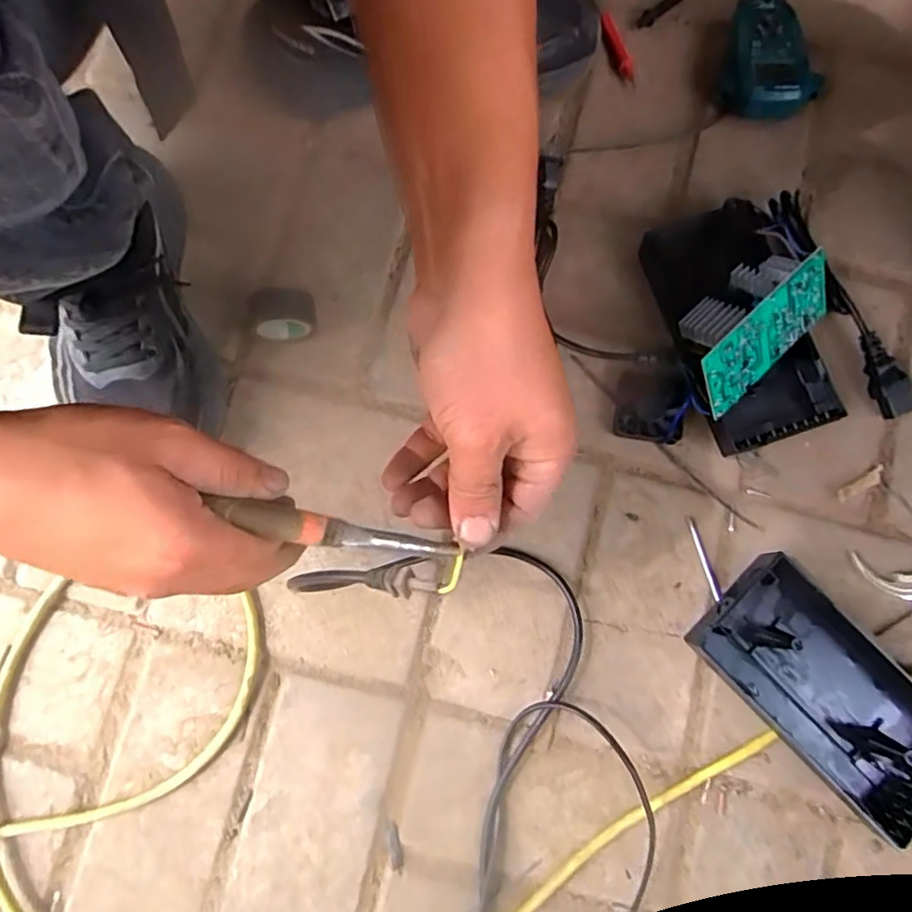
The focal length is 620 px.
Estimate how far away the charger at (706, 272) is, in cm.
45.0
